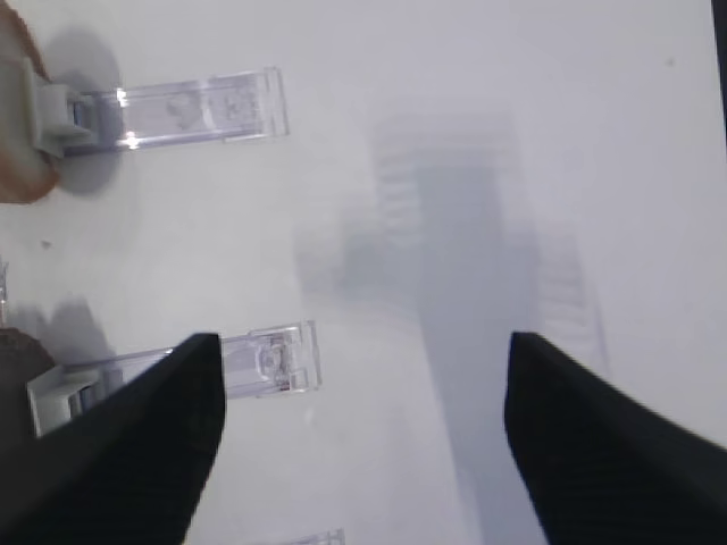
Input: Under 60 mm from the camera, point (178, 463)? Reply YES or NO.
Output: NO.
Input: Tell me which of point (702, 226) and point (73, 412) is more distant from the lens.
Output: Point (702, 226).
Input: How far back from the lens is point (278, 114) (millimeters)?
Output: About 317 mm.
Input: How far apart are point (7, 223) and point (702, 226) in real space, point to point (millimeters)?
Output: About 407 mm.
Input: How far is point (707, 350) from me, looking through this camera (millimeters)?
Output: About 351 mm.
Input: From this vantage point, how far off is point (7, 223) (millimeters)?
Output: About 306 mm.
